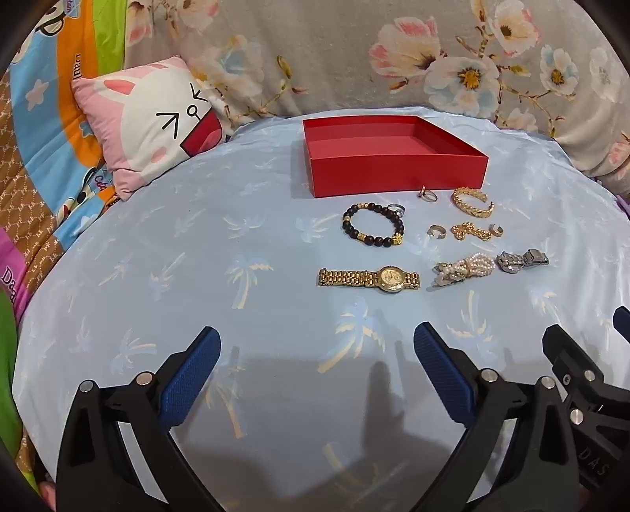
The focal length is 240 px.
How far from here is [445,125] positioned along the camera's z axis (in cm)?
43.7

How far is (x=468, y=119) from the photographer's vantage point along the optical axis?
17.96 inches

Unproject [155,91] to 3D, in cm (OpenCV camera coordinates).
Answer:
(-36.9, -37.9, 36.9)

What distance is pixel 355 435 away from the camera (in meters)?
0.100

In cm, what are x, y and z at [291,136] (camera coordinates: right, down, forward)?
(-5.2, -25.4, 47.4)

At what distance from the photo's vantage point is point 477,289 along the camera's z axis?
160 mm

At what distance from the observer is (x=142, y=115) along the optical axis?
1.164 feet

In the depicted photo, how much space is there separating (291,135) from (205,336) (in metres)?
0.479

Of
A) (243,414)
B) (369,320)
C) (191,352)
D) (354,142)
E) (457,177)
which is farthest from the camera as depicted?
(354,142)

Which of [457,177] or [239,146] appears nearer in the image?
[457,177]

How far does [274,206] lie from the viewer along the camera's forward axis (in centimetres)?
27.2

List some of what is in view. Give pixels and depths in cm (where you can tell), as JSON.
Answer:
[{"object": "grey floral blanket", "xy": [354, 51], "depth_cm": 42.0}, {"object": "gold chain", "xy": [471, 231]}, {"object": "silver watch", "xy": [522, 261], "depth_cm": 16.6}, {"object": "black bead bracelet", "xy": [372, 225]}, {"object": "gold watch", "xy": [370, 278], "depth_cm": 17.6}, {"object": "pearl bracelet", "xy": [465, 270]}]

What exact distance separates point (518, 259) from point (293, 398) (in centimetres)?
22.2

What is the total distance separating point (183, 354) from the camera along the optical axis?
0.268 ft

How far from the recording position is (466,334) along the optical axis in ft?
0.442

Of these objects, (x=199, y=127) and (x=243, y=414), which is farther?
(x=199, y=127)

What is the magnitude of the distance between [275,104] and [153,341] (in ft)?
2.081

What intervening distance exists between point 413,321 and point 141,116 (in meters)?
0.593
